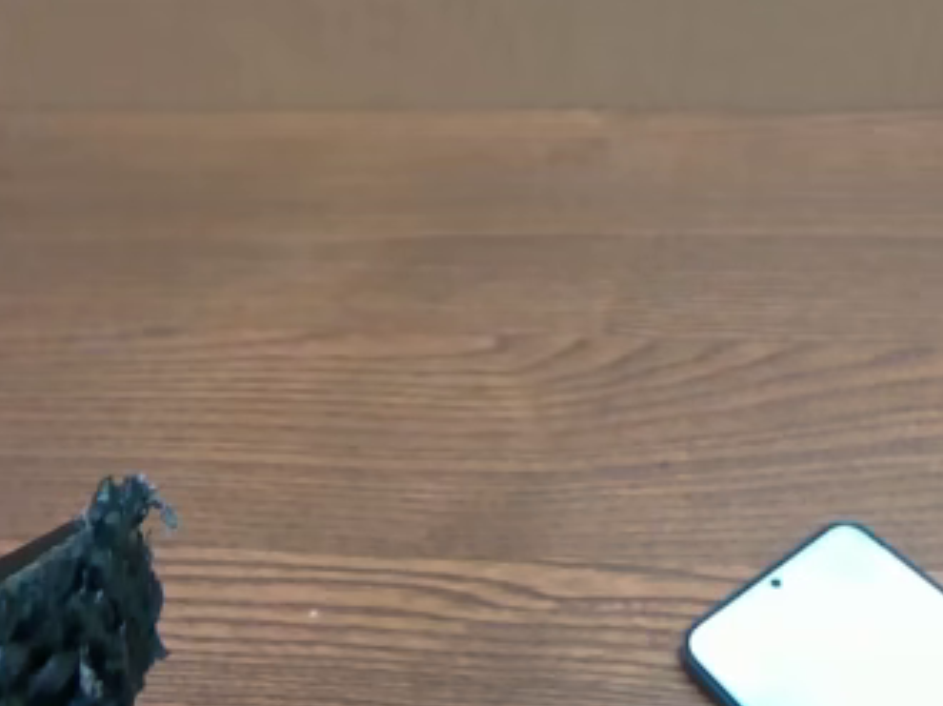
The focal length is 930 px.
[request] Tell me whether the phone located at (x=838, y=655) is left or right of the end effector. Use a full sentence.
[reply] The side of the gripper that the phone located at (x=838, y=655) is on is the right.
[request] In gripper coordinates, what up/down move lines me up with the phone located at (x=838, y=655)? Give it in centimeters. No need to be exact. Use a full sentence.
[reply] The gripper's vertical error to the phone located at (x=838, y=655), expressed in its own frame, is 15 cm down.
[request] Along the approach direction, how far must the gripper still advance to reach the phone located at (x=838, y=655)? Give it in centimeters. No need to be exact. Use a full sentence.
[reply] The approach-axis offset between the TCP and the phone located at (x=838, y=655) is 11 cm.
